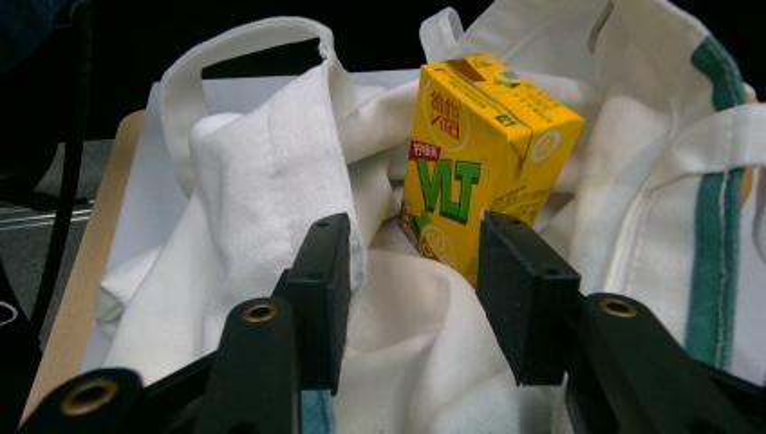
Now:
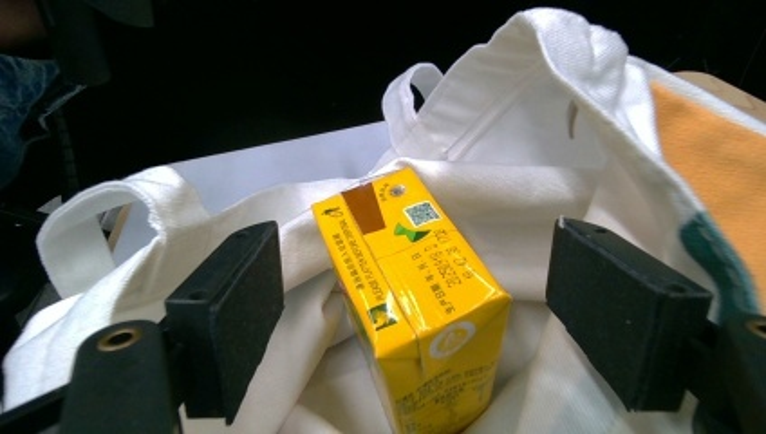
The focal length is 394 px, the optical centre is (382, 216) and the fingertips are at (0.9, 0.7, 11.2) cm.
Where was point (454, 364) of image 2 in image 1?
[532, 178]
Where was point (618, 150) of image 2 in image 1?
[644, 27]
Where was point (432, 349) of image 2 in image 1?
[534, 150]
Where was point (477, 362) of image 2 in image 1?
[542, 184]
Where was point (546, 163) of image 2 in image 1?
[566, 77]
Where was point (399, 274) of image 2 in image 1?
[508, 102]
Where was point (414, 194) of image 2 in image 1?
[500, 65]
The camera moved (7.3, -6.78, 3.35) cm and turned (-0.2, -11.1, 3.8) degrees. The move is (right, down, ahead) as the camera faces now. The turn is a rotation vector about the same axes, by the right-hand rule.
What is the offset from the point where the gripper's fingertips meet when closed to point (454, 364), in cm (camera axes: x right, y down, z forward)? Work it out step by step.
In image 1: (532, 178)
Lens distortion: small
With the camera's turn undone = (532, 178) rotated by (0.2, 11.1, -3.8) degrees = (624, 159)
Shift in y = 159 - 364 = -205 px
Pixels from centre = 159 - 216 = -57 px
Depth = (focal length · move down - pixels from centre · move ahead) / shift = (394 · (-6.78) - (-57) · 3.35) / (-205) = (-2671.32 - (-190.95)) / (-205) = -2480.37 / (-205) = 12.1 cm
Right of the camera = (x - centre x) · depth / focal length = (454 - 382) · 12.1 / 394 = 2.2 cm
Down from the camera = (y - centre y) · depth / focal length = (364 - 216) · 12.1 / 394 = 4.5 cm
From the fingertips = (right, down, depth) - fingertips = (2.2, 4.5, 12.1) - (0.9, 0.7, 11.2) = (1.3, 3.8, 0.9) cm
If I closed now, would that point be between the fingertips? no
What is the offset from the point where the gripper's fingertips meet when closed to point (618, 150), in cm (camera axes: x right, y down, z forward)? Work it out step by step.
In image 1: (644, 27)
Lens distortion: small
With the camera's turn undone = (644, 27) rotated by (0.2, 11.1, -3.8) degrees = (756, -29)
Shift in y = -29 - 150 = -179 px
Pixels from centre = -29 - 216 = -245 px
Depth = (focal length · move down - pixels from centre · move ahead) / shift = (394 · (-6.78) - (-245) · 3.35) / (-179) = (-2671.32 - (-820.75)) / (-179) = -1850.57 / (-179) = 10.3 cm
Right of the camera = (x - centre x) · depth / focal length = (618 - 382) · 10.3 / 394 = 6.2 cm
Down from the camera = (y - centre y) · depth / focal length = (150 - 216) · 10.3 / 394 = -1.7 cm
From the fingertips = (right, down, depth) - fingertips = (6.2, -1.7, 10.3) - (0.9, 0.7, 11.2) = (5.3, -2.4, -0.9) cm
If I closed now, would that point be between the fingertips? no
